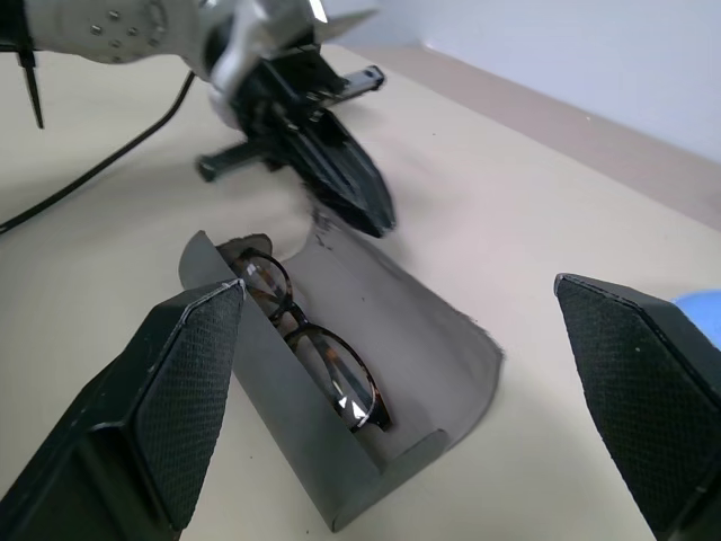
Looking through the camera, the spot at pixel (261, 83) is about 22.1 cm away.
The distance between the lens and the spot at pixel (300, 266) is 28.6 cm.
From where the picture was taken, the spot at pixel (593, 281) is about 9.0 cm away.
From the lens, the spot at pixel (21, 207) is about 30.4 cm away.
